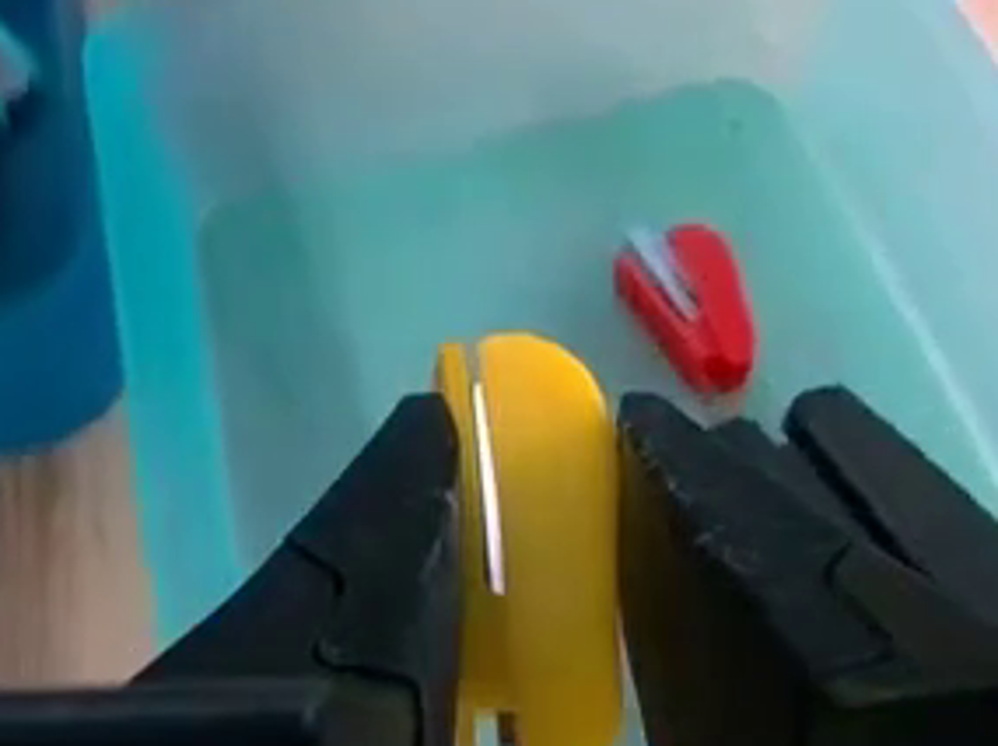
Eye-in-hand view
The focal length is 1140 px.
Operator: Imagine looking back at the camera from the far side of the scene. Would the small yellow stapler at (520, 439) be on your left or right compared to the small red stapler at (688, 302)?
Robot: right
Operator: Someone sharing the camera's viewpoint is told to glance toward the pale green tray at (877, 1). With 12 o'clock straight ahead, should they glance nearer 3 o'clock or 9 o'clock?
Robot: 3 o'clock
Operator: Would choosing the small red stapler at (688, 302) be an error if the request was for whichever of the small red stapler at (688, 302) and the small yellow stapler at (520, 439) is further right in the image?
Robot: no
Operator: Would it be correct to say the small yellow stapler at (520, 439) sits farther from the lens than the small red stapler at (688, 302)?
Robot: no
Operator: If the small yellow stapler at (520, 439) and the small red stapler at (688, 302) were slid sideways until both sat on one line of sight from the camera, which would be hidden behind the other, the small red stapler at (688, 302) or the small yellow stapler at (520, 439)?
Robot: the small red stapler
